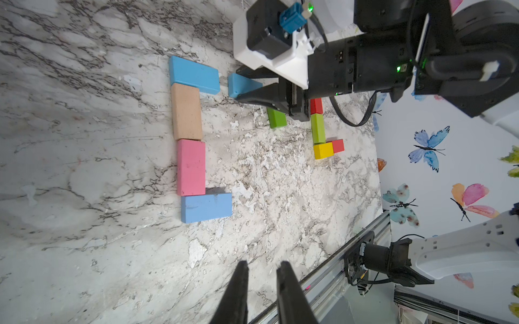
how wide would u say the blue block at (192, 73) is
about 1.2 in
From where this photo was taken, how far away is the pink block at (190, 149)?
about 8.2 in
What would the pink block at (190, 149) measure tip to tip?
about 2.3 in
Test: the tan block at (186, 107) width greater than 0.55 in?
yes
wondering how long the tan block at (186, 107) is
about 2.4 in
